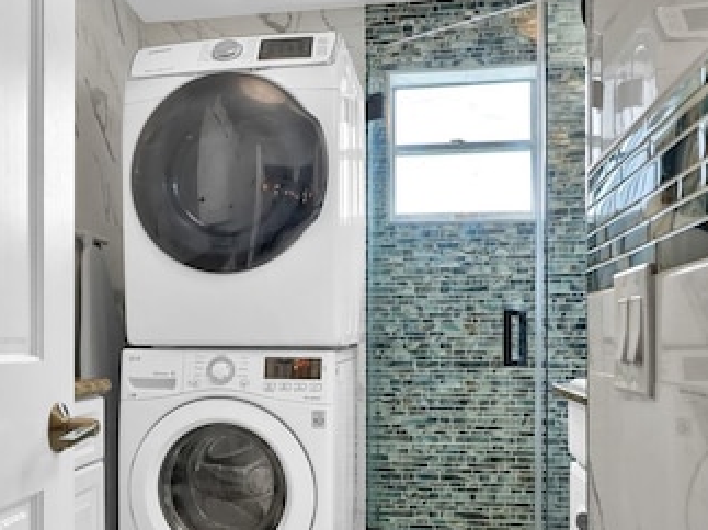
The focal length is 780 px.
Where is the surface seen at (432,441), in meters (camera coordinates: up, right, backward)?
(-0.65, 0.29, -2.85)

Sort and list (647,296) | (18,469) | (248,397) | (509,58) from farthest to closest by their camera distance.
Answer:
(509,58)
(248,397)
(18,469)
(647,296)

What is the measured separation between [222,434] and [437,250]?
1.03 m

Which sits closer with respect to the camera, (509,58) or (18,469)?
(18,469)

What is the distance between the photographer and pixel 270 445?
7.63ft

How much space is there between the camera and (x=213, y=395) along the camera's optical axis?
7.75 ft

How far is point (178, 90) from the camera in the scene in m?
2.55

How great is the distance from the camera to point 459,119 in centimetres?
291

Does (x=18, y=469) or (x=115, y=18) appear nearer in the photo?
(x=18, y=469)

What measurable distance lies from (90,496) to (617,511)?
1354 millimetres

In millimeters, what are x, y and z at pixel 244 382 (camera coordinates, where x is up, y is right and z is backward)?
(-360, -337, -2352)

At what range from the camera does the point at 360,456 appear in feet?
9.50

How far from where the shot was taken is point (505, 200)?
2818 mm

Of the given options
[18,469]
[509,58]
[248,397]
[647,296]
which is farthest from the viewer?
[509,58]

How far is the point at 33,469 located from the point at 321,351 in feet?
4.97

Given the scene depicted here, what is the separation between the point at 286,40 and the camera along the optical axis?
2591mm

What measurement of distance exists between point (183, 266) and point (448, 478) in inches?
48.5

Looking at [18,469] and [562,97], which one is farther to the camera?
[562,97]

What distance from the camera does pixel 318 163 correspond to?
2.51 metres

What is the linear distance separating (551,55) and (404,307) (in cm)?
97

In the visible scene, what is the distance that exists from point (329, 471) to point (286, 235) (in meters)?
0.75

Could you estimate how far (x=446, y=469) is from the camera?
283cm

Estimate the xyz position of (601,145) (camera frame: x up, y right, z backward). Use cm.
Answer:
(11, 24, -80)
